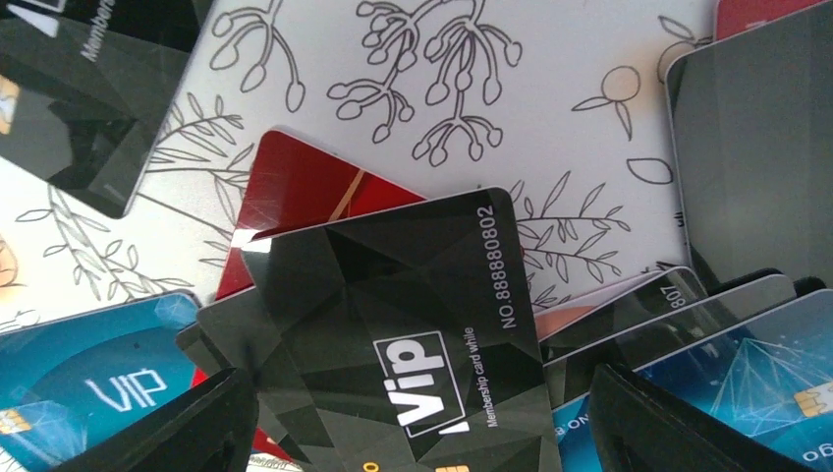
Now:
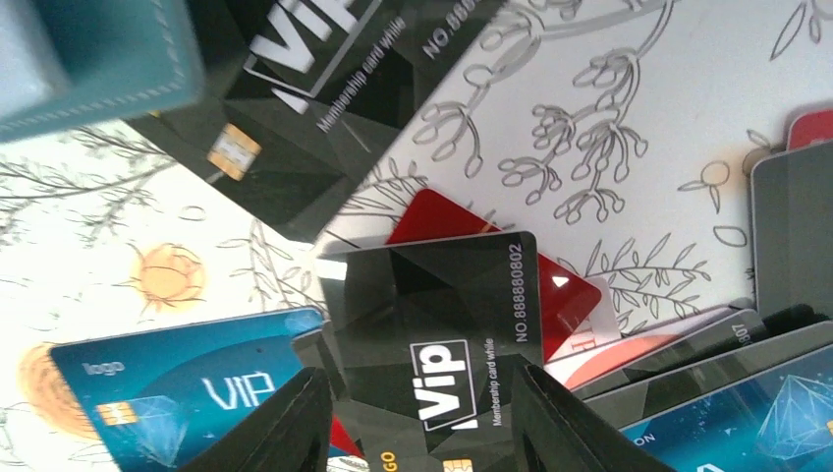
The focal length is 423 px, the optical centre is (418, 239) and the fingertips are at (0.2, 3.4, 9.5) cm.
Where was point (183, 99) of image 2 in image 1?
out of view
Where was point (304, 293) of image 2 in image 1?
[135, 271]
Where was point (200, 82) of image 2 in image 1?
out of view
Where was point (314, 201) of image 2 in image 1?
[111, 156]
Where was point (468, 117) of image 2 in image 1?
[272, 27]
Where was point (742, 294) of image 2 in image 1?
[672, 246]
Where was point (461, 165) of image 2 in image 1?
[279, 96]
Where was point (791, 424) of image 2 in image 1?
[750, 397]
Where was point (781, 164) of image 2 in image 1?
[708, 57]
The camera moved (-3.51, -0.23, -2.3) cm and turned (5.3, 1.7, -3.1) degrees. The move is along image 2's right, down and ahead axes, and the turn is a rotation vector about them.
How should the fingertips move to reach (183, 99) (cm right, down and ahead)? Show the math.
In image 1: out of view, so can't triangulate
Depth by eye ≈ 7.7 cm
Right of the camera = (x - centre x) × depth / focal length = (183 - 418) × 7.7 / 423 = -4.3 cm
Down from the camera = (y - centre y) × depth / focal length = (99 - 239) × 7.7 / 423 = -2.5 cm
Offset = (right, down, depth) - fingertips = (-4.3, -2.5, 7.7) - (0.2, 3.4, 9.5) = (-4.5, -5.9, -1.8) cm
Between the fingers? no
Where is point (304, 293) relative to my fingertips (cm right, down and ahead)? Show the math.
In image 1: (135, 271)
Lens distortion: small
Corrected for the turn = (135, 271) rotated by (-5.3, -1.7, 3.1) degrees = (111, 296)
Disparity in x = 111 - 304 = -193 px
Pixels from centre = 111 - 418 = -307 px
Depth = (focal length × move right - pixels from centre × move ahead) / disparity = (423 × (-3.51) - (-307) × (-2.3)) / (-193) = (-1484.73 - 706.1) / (-193) = -2190.83 / (-193) = 11.4 cm
Right of the camera = (x - centre x) × depth / focal length = (304 - 418) × 11.4 / 423 = -3.1 cm
Down from the camera = (y - centre y) × depth / focal length = (293 - 239) × 11.4 / 423 = 1.5 cm
Offset = (right, down, depth) - fingertips = (-3.1, 1.5, 11.4) - (0.2, 3.4, 9.5) = (-3.3, -1.9, 1.9) cm
Between the fingers? no
